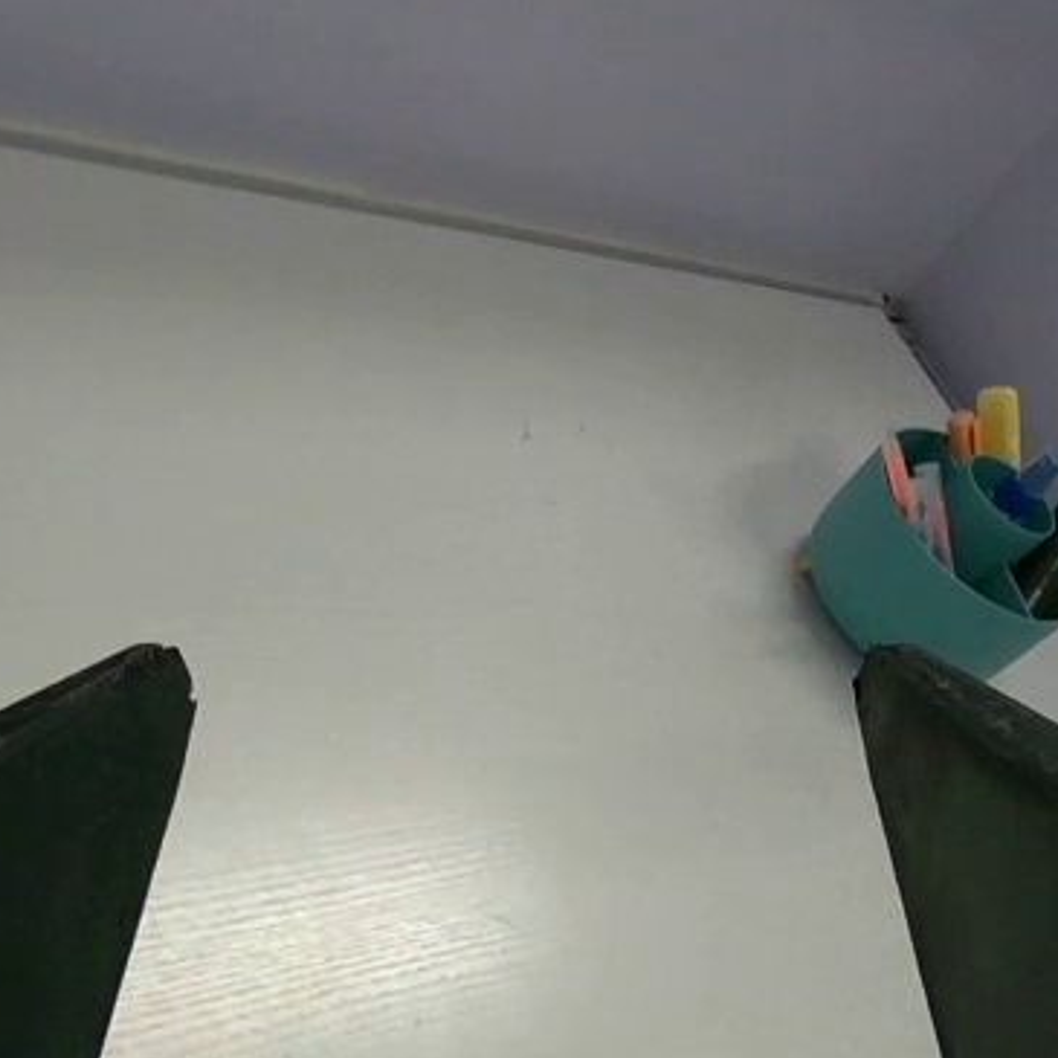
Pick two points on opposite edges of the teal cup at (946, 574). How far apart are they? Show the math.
True size: about 13.8 cm
Edges: (858, 473), (1018, 656)
Size in the image = sqrt((1018 - 858)^2 + (656 - 473)^2) = 243 px
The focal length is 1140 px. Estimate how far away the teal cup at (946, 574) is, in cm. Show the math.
Depth = focal length * true size / size in the image = 1140 * 13.8 / 243 = 64.7 cm
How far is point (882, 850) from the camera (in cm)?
59.3
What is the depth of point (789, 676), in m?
0.644
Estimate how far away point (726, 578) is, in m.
0.676
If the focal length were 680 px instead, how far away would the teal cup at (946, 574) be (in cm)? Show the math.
Depth = focal length * true size / size in the image = 680 * 13.8 / 243 = 38.6 cm
